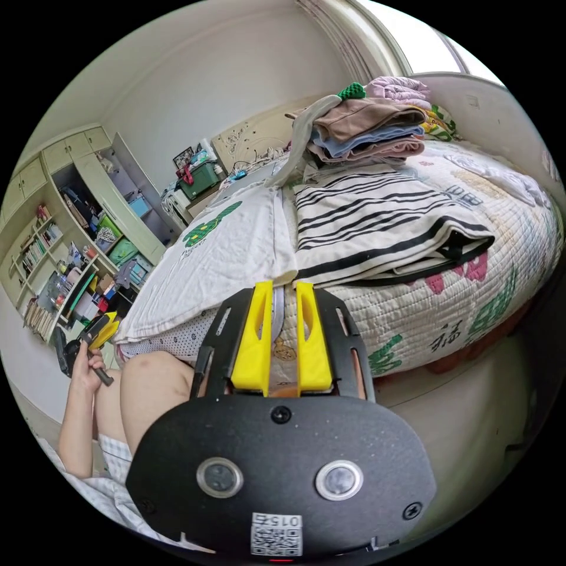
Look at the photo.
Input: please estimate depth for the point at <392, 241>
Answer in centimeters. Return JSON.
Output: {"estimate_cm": 20.5}
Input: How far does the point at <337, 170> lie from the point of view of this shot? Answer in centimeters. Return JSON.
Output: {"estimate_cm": 42.8}
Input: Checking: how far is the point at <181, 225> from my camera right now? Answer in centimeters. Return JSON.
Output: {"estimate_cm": 234.6}
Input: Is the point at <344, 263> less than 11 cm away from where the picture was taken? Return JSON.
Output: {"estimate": false}
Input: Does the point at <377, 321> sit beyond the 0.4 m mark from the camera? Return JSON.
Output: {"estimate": false}
